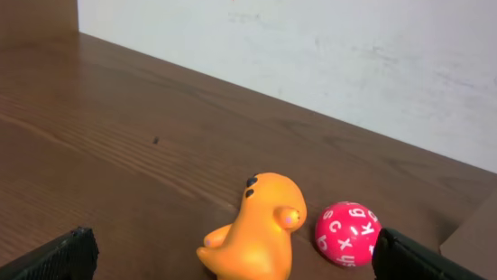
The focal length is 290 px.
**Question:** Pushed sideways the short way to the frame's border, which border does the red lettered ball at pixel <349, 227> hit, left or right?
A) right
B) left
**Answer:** A)

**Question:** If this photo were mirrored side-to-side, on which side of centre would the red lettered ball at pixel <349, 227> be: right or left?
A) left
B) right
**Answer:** A)

